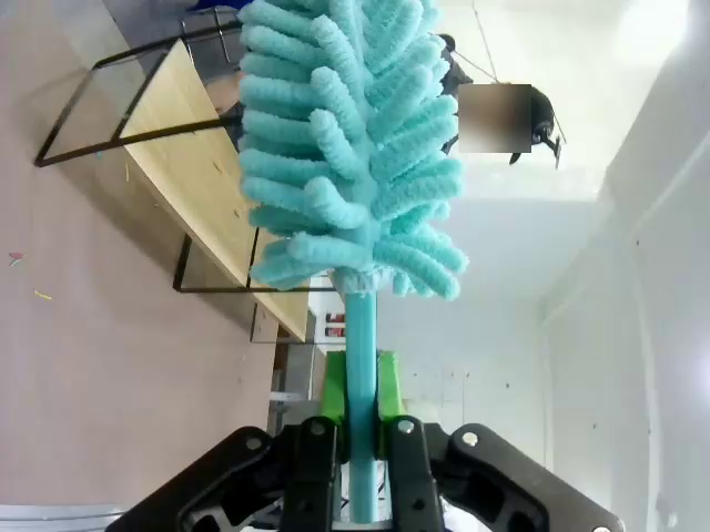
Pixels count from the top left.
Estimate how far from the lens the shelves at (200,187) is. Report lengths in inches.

21.8

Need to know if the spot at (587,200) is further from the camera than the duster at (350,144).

yes

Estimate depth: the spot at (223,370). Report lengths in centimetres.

94.2

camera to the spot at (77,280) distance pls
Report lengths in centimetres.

48.2

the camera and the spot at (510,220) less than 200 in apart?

yes

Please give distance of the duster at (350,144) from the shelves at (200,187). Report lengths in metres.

0.505

